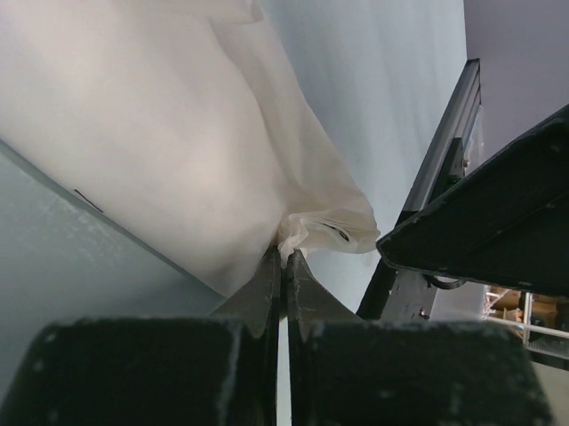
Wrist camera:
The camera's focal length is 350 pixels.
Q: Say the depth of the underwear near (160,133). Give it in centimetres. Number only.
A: 10.5
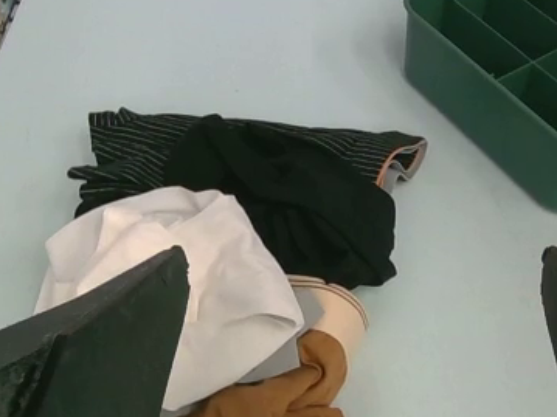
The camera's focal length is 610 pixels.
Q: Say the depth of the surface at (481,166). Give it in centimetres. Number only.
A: 49.8
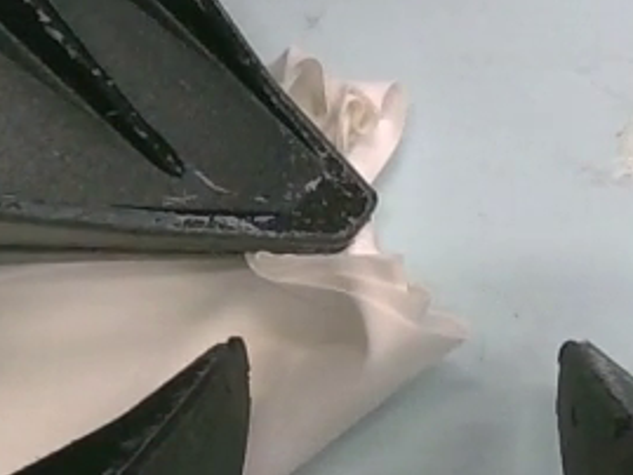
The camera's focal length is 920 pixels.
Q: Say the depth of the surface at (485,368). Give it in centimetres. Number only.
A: 16.7
